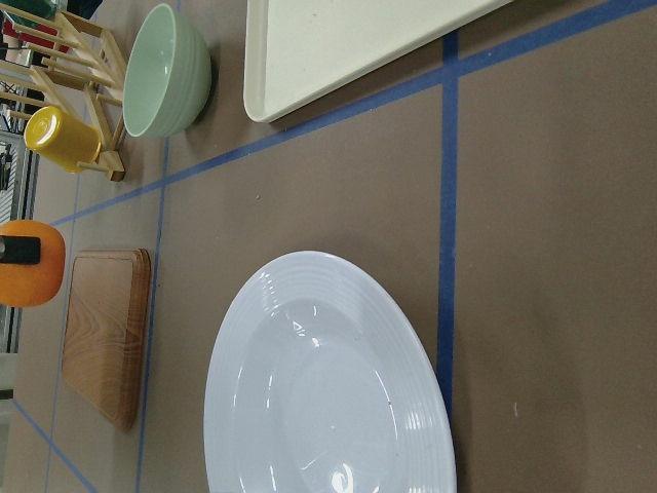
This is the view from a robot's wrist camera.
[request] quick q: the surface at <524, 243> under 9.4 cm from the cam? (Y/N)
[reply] N
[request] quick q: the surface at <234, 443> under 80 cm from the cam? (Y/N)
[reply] Y
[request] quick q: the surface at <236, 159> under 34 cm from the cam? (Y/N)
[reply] N
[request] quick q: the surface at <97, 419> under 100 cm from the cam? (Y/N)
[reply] Y
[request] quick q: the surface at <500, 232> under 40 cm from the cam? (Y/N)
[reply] Y
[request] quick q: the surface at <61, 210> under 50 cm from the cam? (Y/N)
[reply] N
